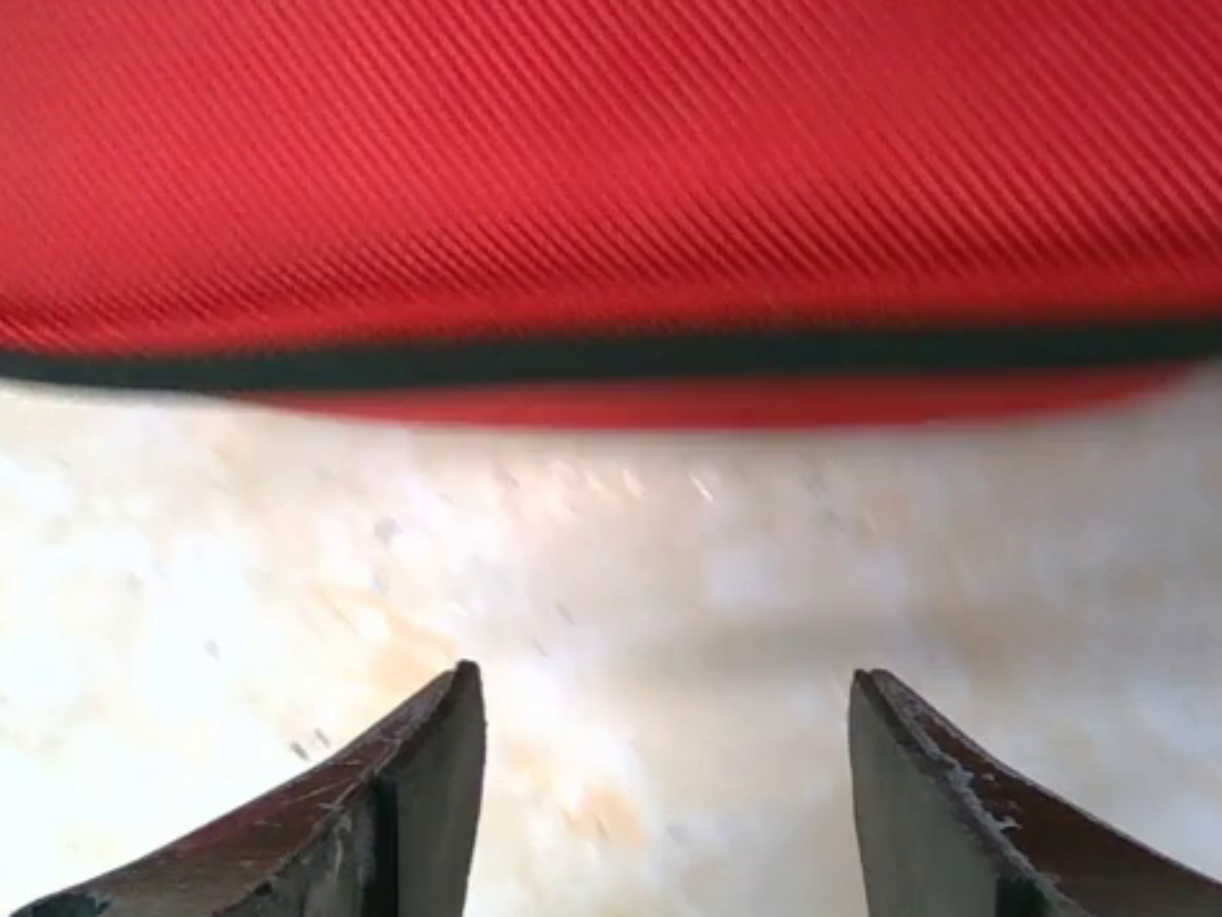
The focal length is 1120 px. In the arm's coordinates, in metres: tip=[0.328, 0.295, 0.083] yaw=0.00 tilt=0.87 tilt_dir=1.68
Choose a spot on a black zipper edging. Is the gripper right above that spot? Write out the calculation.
Black zipper edging: at (957, 350)
Where the gripper would land: (718, 644)
Error right in the image: about 0.034 m
Error up in the image: about 0.041 m
Image right, in the arm's axes = (cos(yaw), sin(yaw)) = (cos(0.00), sin(0.00)) = (1.000, 0.000)
Image up, in the arm's axes = (-sin(yaw), cos(yaw)) = (0.000, 1.000)
Move = error right * image right + error up * image up = 0.034 * (1.000, 0.000) + 0.041 * (0.000, 1.000) = (0.034, 0.041) m
Goal = tip + move = (0.328, 0.295) + (0.034, 0.041) = (0.362, 0.336) m
Distance to move = sqrt(0.034^2 + 0.041^2) = 0.053 m
Lined up (within 0.02 m)? 0.053 >= 0.02, so no
